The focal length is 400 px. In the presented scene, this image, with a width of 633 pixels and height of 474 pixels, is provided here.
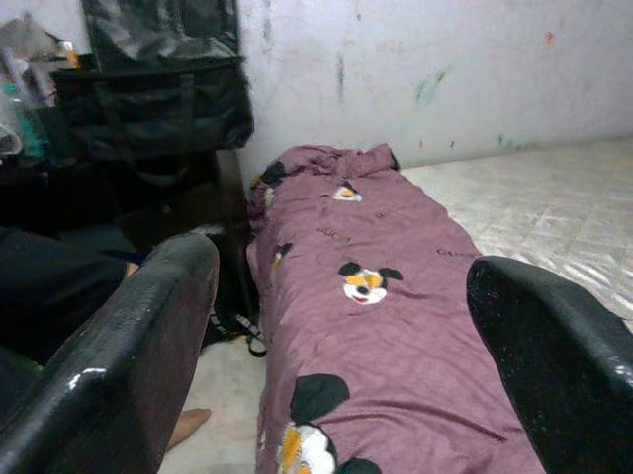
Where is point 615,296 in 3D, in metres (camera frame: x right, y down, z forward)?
(0.506, 0.104, 0.679)

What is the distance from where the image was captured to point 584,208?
0.999m

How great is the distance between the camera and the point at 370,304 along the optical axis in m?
0.716

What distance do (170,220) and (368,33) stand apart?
0.843m

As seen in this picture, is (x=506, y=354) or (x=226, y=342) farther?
(x=226, y=342)

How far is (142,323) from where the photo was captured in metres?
0.064

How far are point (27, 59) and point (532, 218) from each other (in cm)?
135.2

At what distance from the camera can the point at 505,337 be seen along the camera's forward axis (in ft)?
0.281

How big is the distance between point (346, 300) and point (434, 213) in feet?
1.290

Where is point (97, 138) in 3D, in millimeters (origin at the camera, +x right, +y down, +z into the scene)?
(-507, -224, 919)

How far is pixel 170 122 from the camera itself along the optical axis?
3.034ft

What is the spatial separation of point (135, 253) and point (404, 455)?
0.912 m

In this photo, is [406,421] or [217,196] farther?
[217,196]

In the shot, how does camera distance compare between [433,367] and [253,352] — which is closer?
[433,367]

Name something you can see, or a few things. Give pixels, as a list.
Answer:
- wall (444, 69)

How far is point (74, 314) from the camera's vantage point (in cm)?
74.3

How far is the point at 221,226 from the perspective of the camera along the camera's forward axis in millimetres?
1109

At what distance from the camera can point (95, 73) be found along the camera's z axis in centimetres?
87.5
